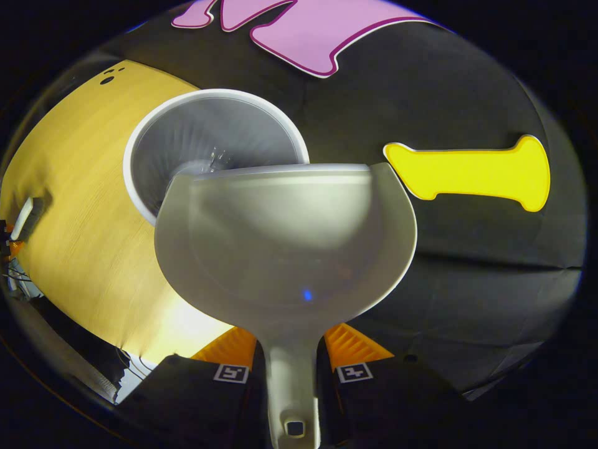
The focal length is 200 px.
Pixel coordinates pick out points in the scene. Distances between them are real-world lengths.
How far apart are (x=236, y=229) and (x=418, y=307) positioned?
0.661 m

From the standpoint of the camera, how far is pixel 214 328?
373mm

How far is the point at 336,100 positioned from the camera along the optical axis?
0.240m

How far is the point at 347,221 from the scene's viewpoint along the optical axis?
17.5 centimetres

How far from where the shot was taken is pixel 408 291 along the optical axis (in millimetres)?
556

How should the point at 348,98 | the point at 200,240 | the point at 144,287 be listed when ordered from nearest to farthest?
1. the point at 200,240
2. the point at 348,98
3. the point at 144,287

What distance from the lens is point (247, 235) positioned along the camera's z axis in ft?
0.569

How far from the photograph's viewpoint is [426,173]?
10.89 inches

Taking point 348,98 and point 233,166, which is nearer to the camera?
point 348,98

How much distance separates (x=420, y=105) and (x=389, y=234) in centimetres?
19.4

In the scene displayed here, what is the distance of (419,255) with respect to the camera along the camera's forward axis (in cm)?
54.1

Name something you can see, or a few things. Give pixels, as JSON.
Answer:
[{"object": "white garbage bin", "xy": [201, 140]}]

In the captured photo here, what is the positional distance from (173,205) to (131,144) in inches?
4.03

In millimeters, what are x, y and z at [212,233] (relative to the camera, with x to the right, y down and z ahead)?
(-79, 9, 170)

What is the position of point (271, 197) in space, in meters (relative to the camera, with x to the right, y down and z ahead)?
(-0.025, -0.028, 0.176)

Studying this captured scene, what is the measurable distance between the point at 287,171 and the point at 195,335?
0.440 m

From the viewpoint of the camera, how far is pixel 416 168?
280 millimetres

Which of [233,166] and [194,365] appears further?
[233,166]
